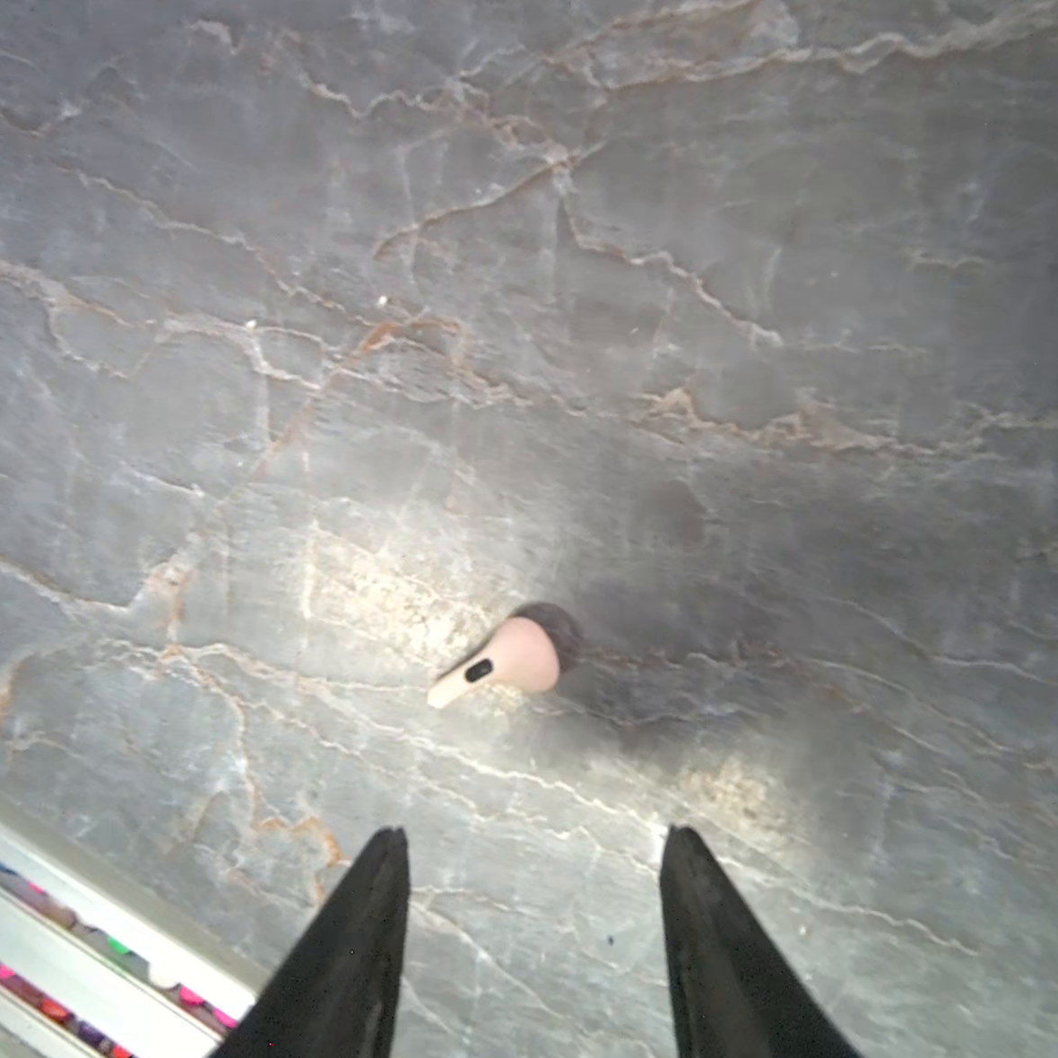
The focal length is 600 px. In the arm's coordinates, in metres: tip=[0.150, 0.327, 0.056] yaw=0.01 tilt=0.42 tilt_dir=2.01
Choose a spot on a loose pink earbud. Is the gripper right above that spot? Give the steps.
Loose pink earbud: pixel (508, 665)
Where the gripper would land: (569, 738)
Gap right in the picture ≈ -0.014 m
Gap up in the picture ≈ 0.017 m
Picture right, in the arm's axes = (cos(yaw), sin(yaw)) = (cos(0.01), sin(0.01)) = (1.000, 0.010)
Picture up, in the arm's axes = (-sin(yaw), cos(yaw)) = (-0.010, 1.000)
Move = gap right × picture right + gap up × picture up = -0.014 × (1.000, 0.010) + 0.017 × (-0.010, 1.000) = (-0.014, 0.017) m
New position = tip + move = (0.150, 0.327) + (-0.014, 0.017) = (0.136, 0.344) m
Distance to move = √((-0.014)² + 0.017²) = 0.022 m
Lined up (within 0.02 m)? 0.022 ≥ 0.02, so no
